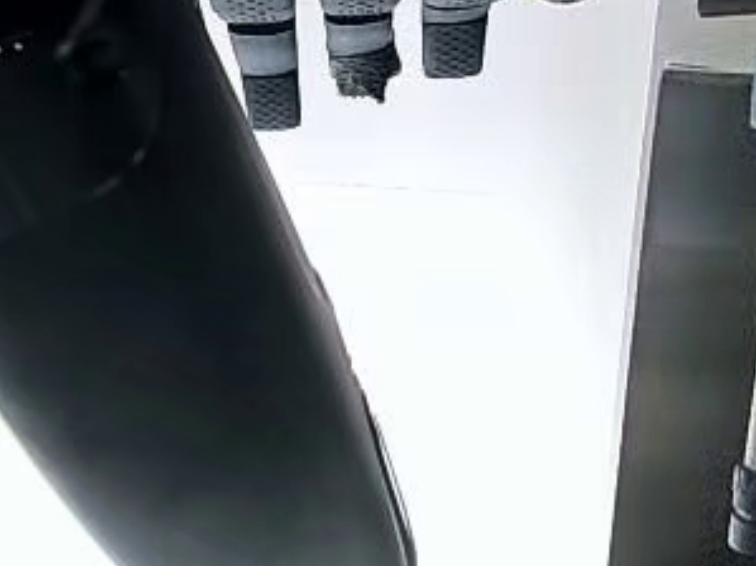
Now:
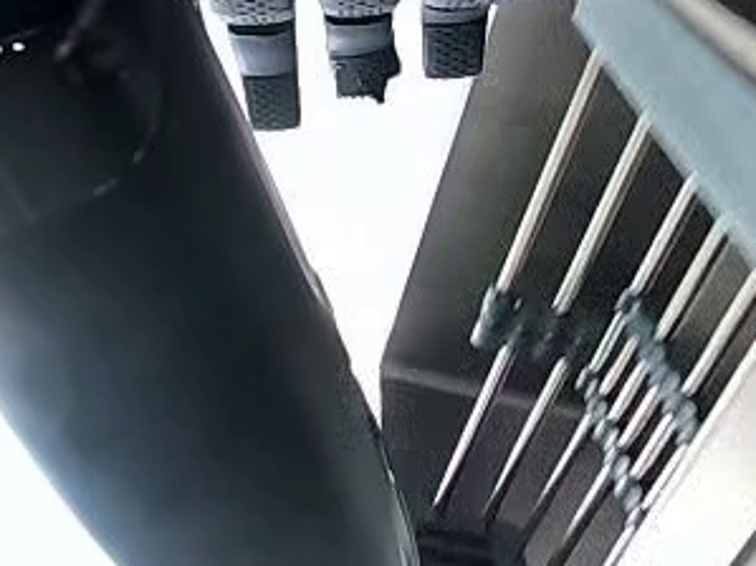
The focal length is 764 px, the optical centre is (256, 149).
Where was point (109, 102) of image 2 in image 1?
on the gripper
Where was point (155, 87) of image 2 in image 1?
on the gripper
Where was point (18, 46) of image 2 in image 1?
on the gripper
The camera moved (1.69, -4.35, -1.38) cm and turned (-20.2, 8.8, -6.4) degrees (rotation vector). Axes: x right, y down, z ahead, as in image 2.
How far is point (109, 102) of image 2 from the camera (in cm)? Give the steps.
Match in image 1: it moves with the camera, so can't triangulate
Depth by eye ≈ 6.4 cm
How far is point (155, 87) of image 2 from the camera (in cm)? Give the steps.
Match in image 1: it moves with the camera, so can't triangulate
Depth by eye ≈ 6.5 cm
